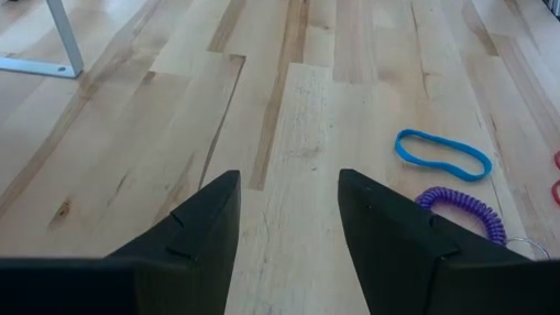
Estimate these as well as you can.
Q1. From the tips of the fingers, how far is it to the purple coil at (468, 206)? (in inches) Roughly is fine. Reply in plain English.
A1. I'd put it at 8 inches.

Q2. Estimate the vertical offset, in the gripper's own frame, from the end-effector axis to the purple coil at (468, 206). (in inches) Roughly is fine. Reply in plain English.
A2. It's 3 inches down in the gripper's frame.

